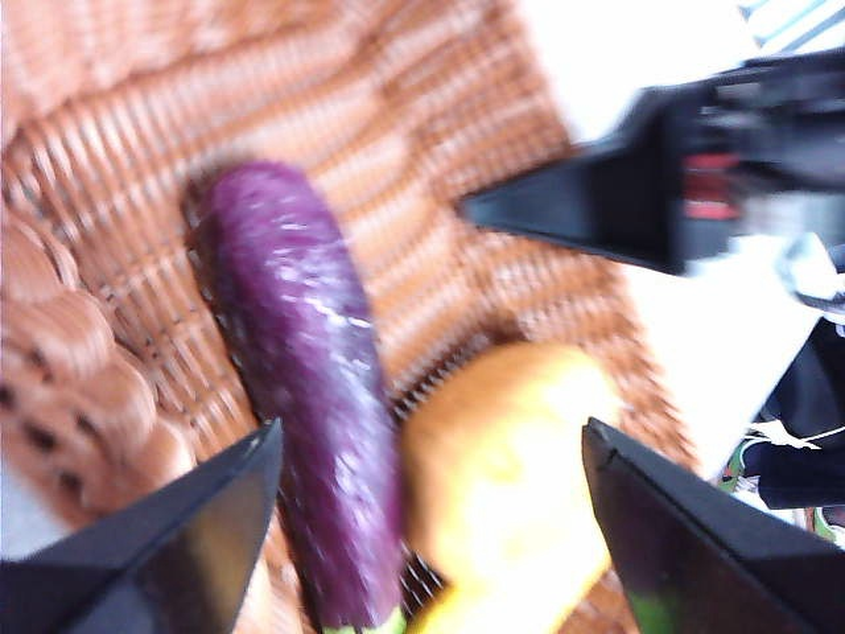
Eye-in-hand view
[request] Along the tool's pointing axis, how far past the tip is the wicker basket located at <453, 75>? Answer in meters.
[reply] Roughly 0.13m ahead of the tips.
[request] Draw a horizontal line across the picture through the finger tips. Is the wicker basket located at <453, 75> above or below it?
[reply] In the picture, the wicker basket located at <453, 75> is above the finger tips.
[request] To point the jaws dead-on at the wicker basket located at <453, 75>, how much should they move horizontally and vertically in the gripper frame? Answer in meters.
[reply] Move 0.01m right and 0.08m up.
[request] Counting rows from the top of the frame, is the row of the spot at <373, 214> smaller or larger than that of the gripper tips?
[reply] The row number is smaller for the spot at <373, 214>.
